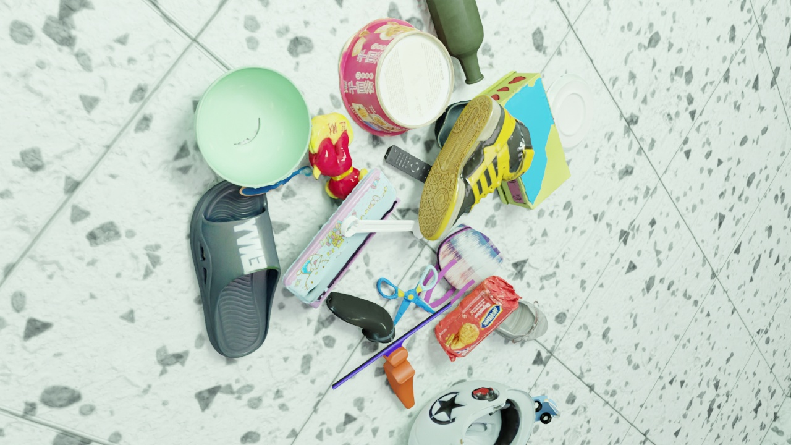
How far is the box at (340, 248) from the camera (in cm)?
84.0
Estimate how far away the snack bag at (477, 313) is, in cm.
102.7
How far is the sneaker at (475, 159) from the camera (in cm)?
90.6
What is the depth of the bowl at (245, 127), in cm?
73.1
